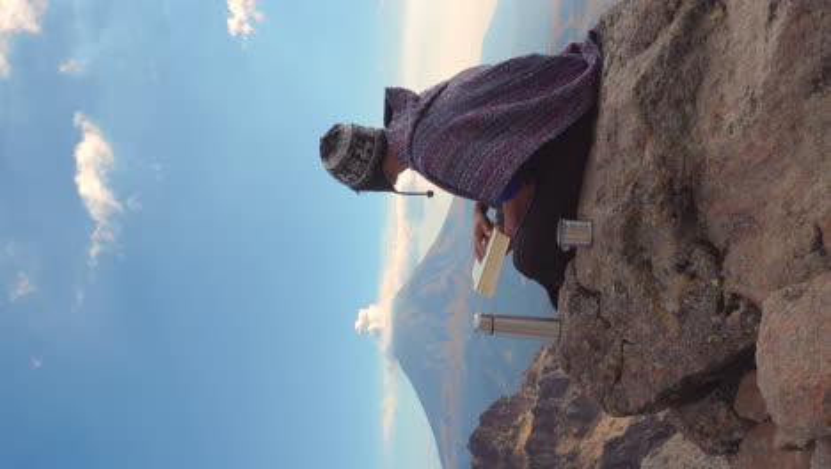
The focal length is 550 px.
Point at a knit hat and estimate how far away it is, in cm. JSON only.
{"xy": [356, 157], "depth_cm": 178.1}
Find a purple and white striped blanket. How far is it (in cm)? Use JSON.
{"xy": [490, 118], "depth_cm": 160.1}
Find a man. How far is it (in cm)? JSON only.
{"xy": [490, 146], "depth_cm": 159.9}
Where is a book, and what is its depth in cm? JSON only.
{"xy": [490, 263], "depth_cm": 180.7}
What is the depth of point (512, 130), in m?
1.60
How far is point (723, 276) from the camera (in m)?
1.42
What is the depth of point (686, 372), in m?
1.52
